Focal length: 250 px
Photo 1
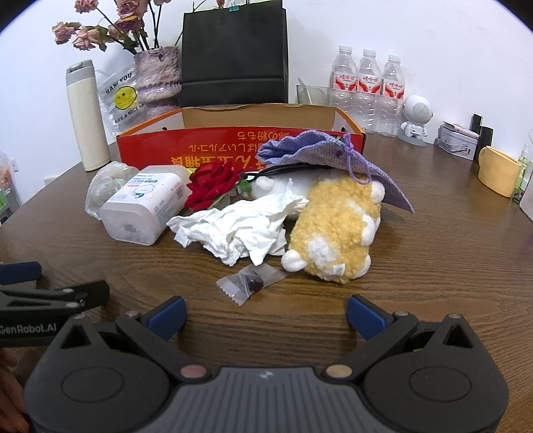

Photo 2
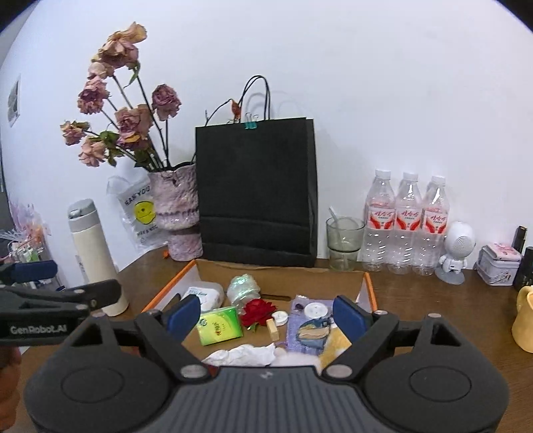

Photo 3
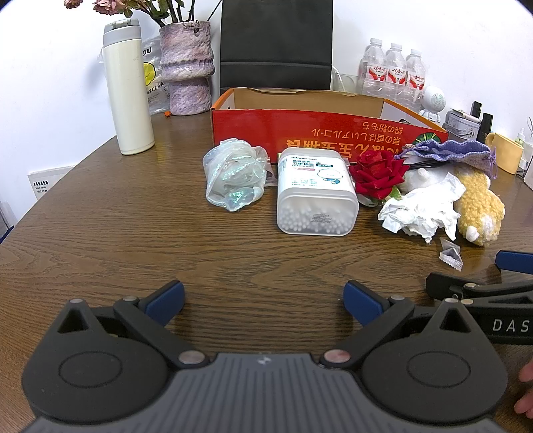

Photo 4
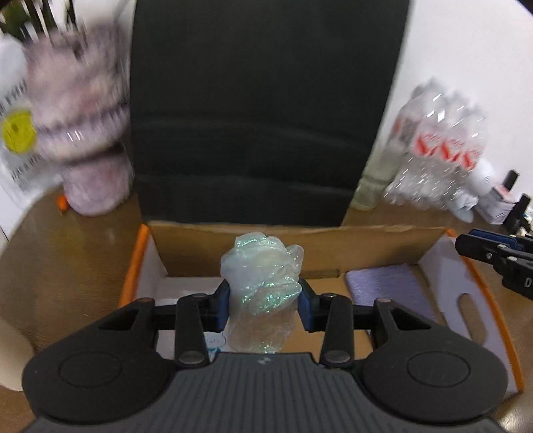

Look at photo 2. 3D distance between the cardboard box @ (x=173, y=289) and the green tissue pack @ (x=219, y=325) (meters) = 0.113
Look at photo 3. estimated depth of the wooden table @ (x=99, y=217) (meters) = 0.221
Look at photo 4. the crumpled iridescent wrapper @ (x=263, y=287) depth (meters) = 0.121
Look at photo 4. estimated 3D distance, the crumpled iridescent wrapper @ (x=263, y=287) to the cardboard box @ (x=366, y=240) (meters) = 0.148
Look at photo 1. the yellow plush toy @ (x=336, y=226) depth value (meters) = 0.149
